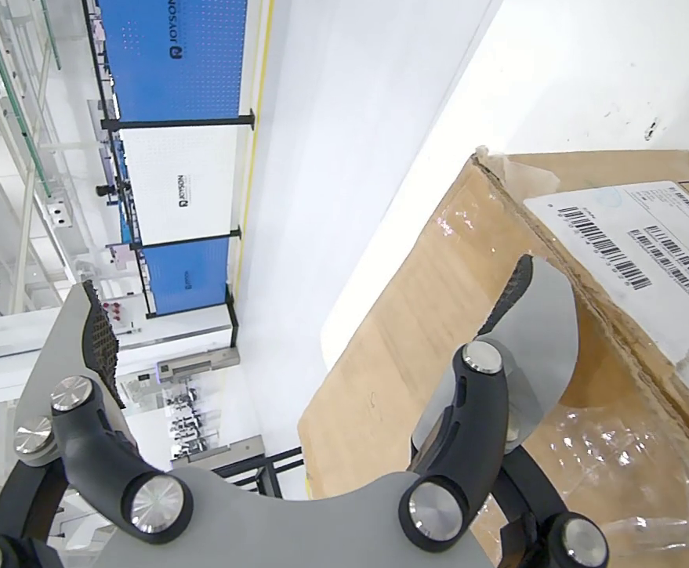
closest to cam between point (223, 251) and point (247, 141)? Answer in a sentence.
Point (223, 251) and point (247, 141) differ in depth, and the closer of them is point (247, 141).
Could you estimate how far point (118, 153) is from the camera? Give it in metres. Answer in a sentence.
Point (118, 153) has a depth from the camera of 2.7m.
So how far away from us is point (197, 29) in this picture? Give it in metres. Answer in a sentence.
Point (197, 29) sits 2.3m from the camera.
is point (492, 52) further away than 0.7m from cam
No.
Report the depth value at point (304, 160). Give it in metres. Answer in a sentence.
The camera sees point (304, 160) at a depth of 2.3m.
